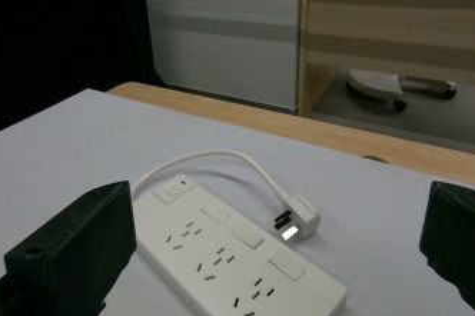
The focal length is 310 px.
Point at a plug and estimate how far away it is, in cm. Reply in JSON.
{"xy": [298, 219], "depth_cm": 28.8}
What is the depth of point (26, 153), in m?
0.451
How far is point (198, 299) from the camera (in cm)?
23.3
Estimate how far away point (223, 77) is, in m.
1.731
